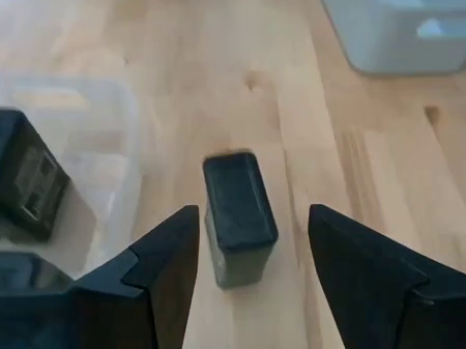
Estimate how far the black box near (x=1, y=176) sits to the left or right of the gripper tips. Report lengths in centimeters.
Roughly 12.9 centimeters left.

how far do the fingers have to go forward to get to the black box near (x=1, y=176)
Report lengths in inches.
About 2.8 inches, forward only.

